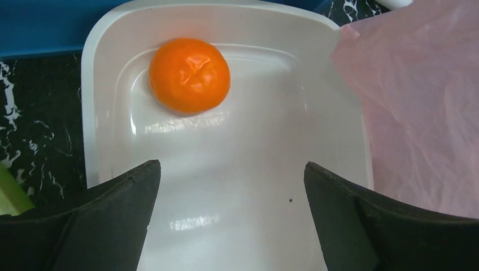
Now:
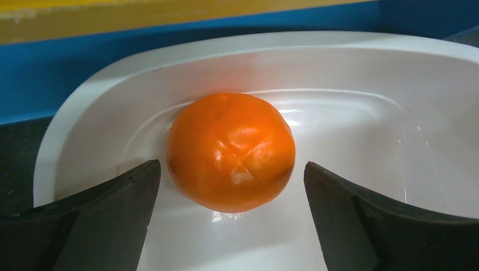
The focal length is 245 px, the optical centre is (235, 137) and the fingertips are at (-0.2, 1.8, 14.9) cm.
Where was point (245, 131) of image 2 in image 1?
[200, 55]
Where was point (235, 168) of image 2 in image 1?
[191, 75]
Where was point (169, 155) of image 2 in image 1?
[150, 80]
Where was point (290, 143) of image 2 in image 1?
[226, 71]
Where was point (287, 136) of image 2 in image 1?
[225, 66]
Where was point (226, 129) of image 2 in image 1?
[187, 53]
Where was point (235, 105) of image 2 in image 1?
[193, 42]
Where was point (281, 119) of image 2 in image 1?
[222, 57]
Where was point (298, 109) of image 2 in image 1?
[236, 60]
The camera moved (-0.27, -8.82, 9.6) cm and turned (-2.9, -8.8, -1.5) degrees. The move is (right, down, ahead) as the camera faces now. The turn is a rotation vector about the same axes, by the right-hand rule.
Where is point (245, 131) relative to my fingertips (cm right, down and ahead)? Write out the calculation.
Match in image 1: (200, 55)
Lens distortion: small
Corrected for the turn = (200, 55) rotated by (2.9, 8.8, 1.5) degrees = (240, 41)
Shift in y = 41 - 131 = -90 px
Pixels from centre = 41 - 137 = -96 px
Depth = (focal length × move down - pixels from centre × move ahead) / shift = (245 × (-8.82) - (-96) × 9.6) / (-90) = (-2160.9 - (-921.6)) / (-90) = -1239.3 / (-90) = 13.8 cm
Right of the camera = (x - centre x) × depth / focal length = (245 - 235) × 13.8 / 245 = 0.6 cm
Down from the camera = (y - centre y) × depth / focal length = (131 - 137) × 13.8 / 245 = -0.3 cm
Offset = (right, down, depth) - fingertips = (0.6, -0.3, 13.8) - (-0.2, 1.8, 14.9) = (0.8, -2.1, -1.1) cm
Between the fingers? no
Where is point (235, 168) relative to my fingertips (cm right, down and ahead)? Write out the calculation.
Match in image 1: (191, 75)
Lens distortion: small
Corrected for the turn = (191, 75) rotated by (2.9, 8.8, 1.5) degrees = (231, 62)
Shift in y = 62 - 168 = -106 px
Pixels from centre = 62 - 137 = -75 px
Depth = (focal length × move down - pixels from centre × move ahead) / shift = (245 × (-8.82) - (-75) × 9.6) / (-106) = (-2160.9 - (-720)) / (-106) = -1440.9 / (-106) = 13.6 cm
Right of the camera = (x - centre x) × depth / focal length = (235 - 235) × 13.6 / 245 = 0.0 cm
Down from the camera = (y - centre y) × depth / focal length = (168 - 137) × 13.6 / 245 = 1.7 cm
Offset = (right, down, depth) - fingertips = (0.0, 1.7, 13.6) - (-0.2, 1.8, 14.9) = (0.2, -0.1, -1.3) cm
Between the fingers? maybe
